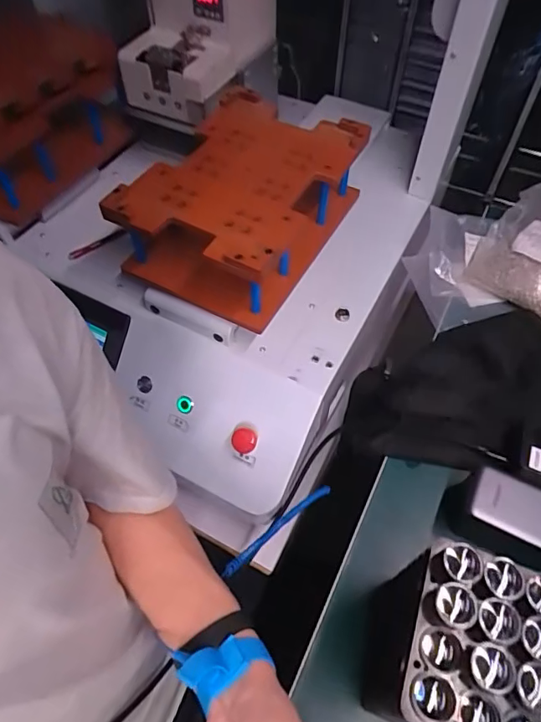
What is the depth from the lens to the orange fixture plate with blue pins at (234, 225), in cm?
58.7
